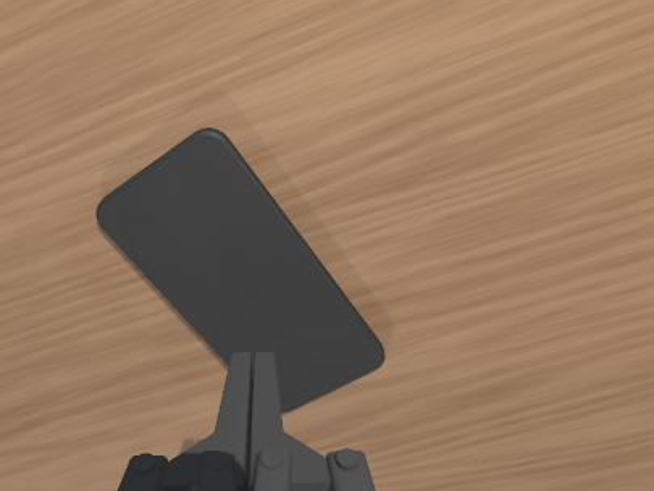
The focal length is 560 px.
Prompt: Depth of the point at 643,238 from the viewer?
1) 0.28 m
2) 0.53 m
Response: 1)

Prompt: what is distance of the phone near 239,267 to the camera
1) 0.27 m
2) 0.52 m
Response: 1)

Prompt: Can you tell how far the point at 252,301 is from the camera?
1) 0.17 m
2) 0.28 m
Response: 2)

Prompt: Please compute the straight-line distance between the point at 643,238 and the phone near 239,267.
1) 0.40 m
2) 0.82 m
3) 0.19 m
Response: 3)

Prompt: between the point at 557,443 and the point at 409,244 which is further from camera
1) the point at 557,443
2) the point at 409,244
Response: 1)

